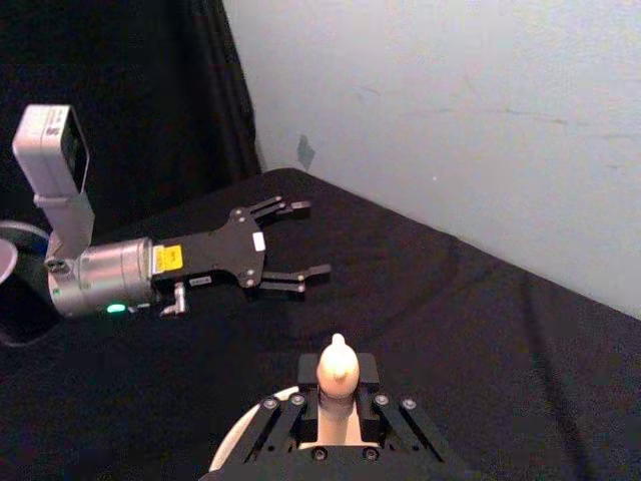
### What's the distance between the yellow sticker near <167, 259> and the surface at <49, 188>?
11.9 centimetres

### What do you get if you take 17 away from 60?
Taking 17 away from 60 leaves 43.

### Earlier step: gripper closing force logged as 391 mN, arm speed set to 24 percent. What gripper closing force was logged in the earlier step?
The logged gripper closing force was 391 mN.

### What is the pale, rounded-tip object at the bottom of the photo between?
The gripper's black jaws

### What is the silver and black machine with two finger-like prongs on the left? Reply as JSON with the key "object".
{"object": "robot arm with a gripper"}

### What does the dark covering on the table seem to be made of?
It seems to be made of black fabric.

